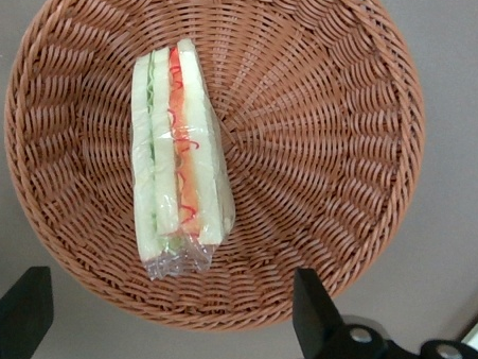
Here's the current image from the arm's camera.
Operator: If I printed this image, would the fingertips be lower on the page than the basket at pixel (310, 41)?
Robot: Yes.
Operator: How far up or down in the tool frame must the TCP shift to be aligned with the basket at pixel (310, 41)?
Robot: It's 10.2 cm up in the gripper's frame.
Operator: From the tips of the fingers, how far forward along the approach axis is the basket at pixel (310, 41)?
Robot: About 16.2 cm.
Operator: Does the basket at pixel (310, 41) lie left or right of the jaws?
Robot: Should be right.
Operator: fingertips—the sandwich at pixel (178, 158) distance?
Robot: I'd put it at 9.1 cm.
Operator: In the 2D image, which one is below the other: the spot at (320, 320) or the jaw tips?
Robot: In the 2D image, the spot at (320, 320) is below the jaw tips.
